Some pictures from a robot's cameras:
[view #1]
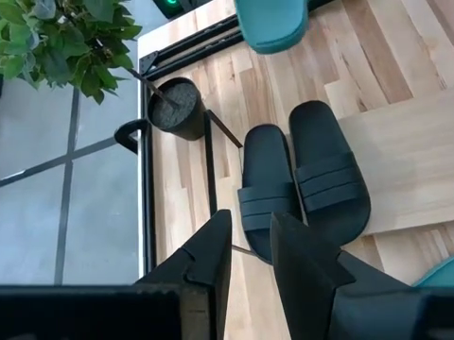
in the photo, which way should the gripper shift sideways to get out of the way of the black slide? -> left
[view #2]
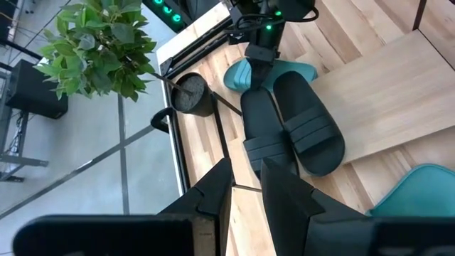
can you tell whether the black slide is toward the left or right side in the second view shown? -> right
